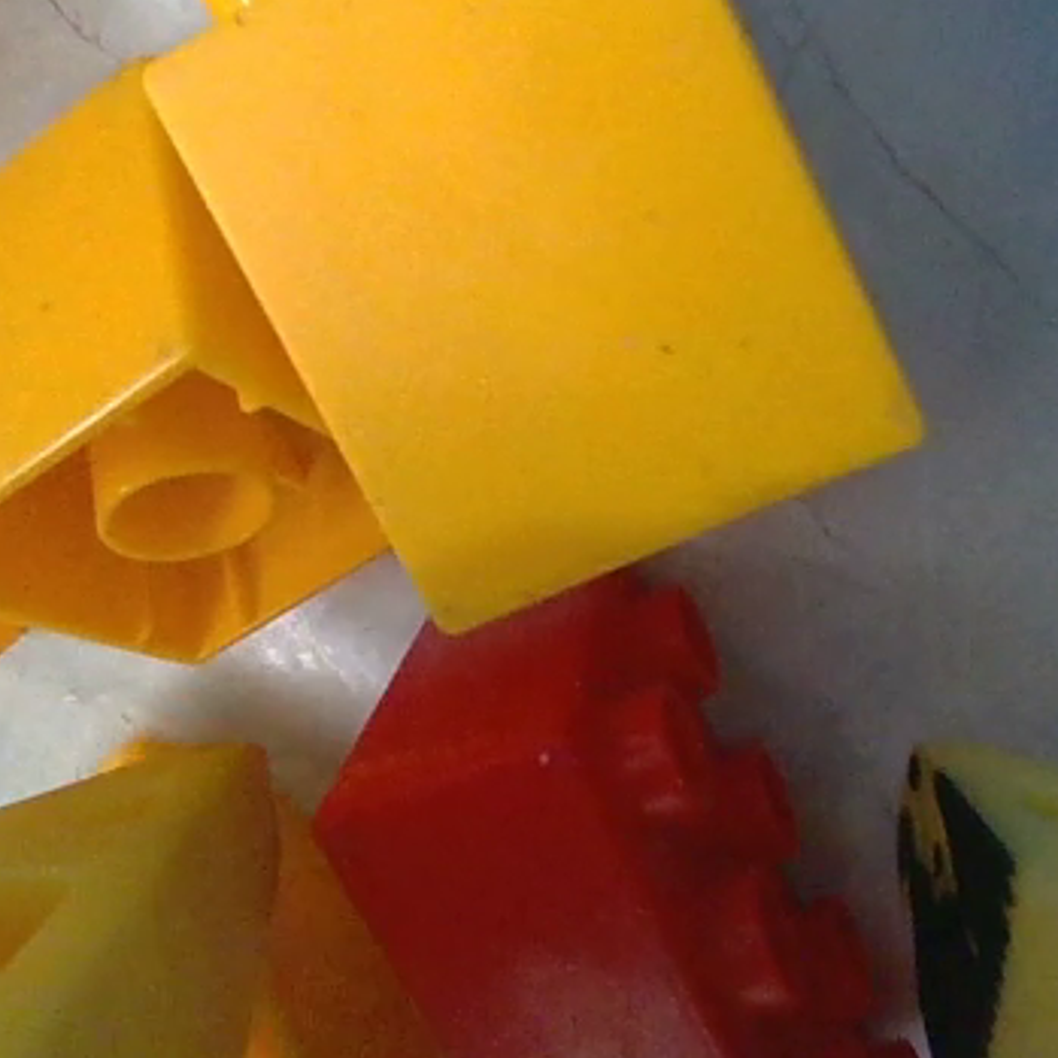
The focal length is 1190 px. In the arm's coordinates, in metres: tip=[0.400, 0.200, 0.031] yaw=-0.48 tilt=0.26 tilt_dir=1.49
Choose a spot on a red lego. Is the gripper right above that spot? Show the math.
Red lego: pixel (553, 835)
Going straight down, the gripper lands at: (586, 807)
Error right in the image ≈ -0.001 m
Error up in the image ≈ 0.008 m (measured parallel to the ground, though from here the point appears below the landing spot)
Image right, in the arm's axes = (cos(yaw), sin(yaw)) = (cos(-0.48), sin(-0.48)) = (0.887, -0.462)
Image up, in the arm's axes = (-sin(yaw), cos(yaw)) = (0.462, 0.887)
Move = error right · image right + error up · image up = -0.001 · (0.887, -0.462) + 0.008 · (0.462, 0.887) = (0.003, 0.008) m
Target = tip + move = (0.400, 0.200) + (0.003, 0.008) = (0.403, 0.208) m
Length of the move = √(0.003² + 0.008²) = 0.009 m
Lined up (within 0.02 m)? 0.009 < 0.02, so yes
